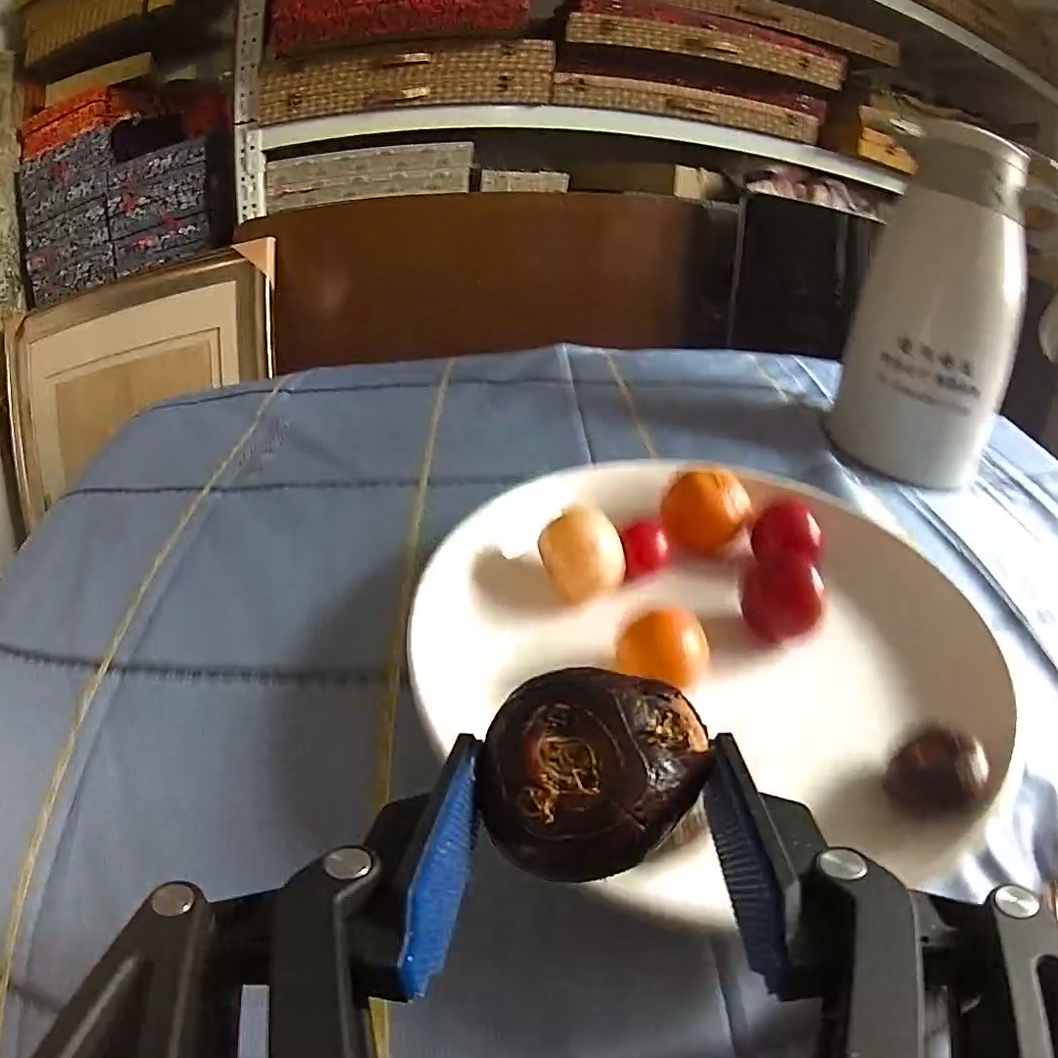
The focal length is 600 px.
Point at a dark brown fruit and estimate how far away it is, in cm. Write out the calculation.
Position in the image: (593, 781)
Endpoints: (476, 775), (710, 775)
Apparent span = 710 − 476 = 234 px
Real span ≈ 4.4 cm
Depth = focal length × real span ÷ apparent span = 600 × 4.4 ÷ 234 = 11.3 cm
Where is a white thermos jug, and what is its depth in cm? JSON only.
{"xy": [945, 320], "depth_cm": 34.9}
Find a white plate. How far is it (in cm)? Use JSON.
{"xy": [945, 624], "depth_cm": 25.8}
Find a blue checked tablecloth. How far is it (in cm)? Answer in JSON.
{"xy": [211, 565], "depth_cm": 28.8}
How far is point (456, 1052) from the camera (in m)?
0.136
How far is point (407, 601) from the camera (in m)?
0.281
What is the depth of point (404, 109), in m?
0.756
